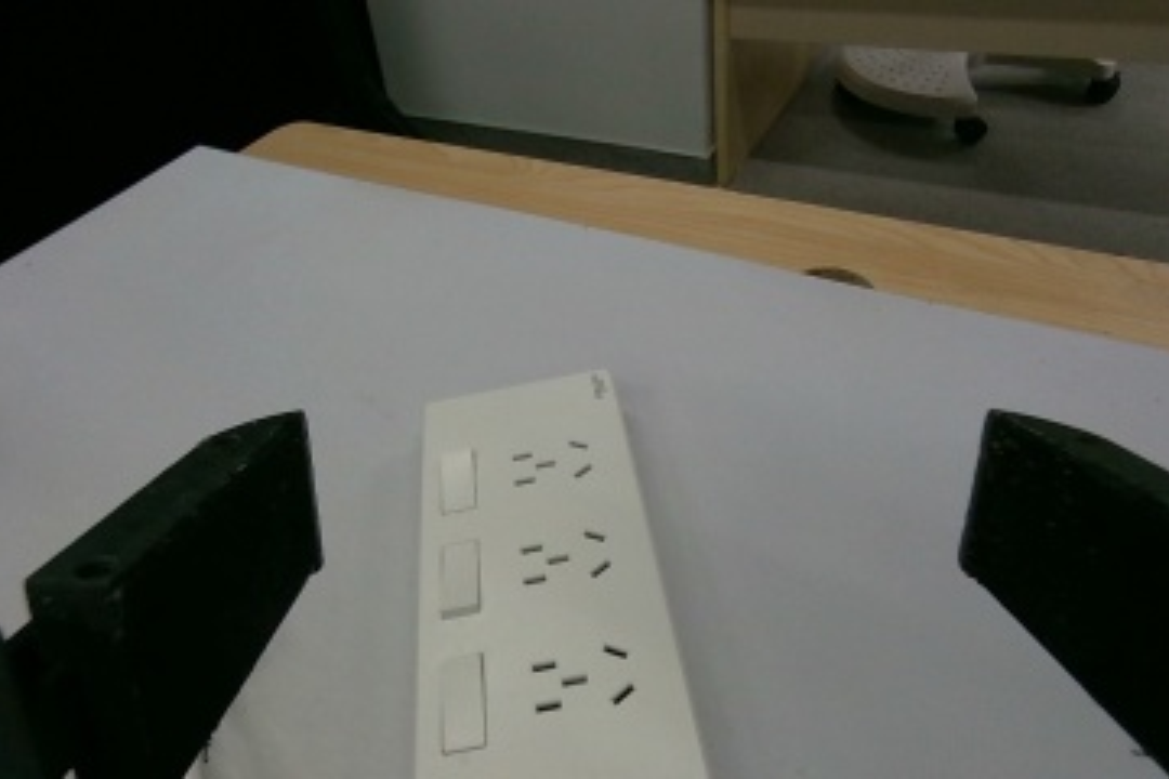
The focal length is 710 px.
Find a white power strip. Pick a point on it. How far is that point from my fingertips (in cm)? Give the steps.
Where the fingertips would meet: pixel (629, 430), depth: about 11.2 cm
White power strip: pixel (553, 696), depth: about 21.6 cm
Ahead = object depth - fingertip depth = 21.6 - 11.2 = 10.4 cm
Right of the fingertips: about -1.5 cm
Down from the fingertips: about 8.8 cm
Straight-line distance = sqrt(ahead^2 + right^2 + down^2) = sqrt(10.4^2 + (-1.5)^2 + 8.8^2) = 13.7 cm
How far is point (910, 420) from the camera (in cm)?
30.1
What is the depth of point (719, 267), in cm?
39.2
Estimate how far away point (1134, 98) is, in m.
1.577
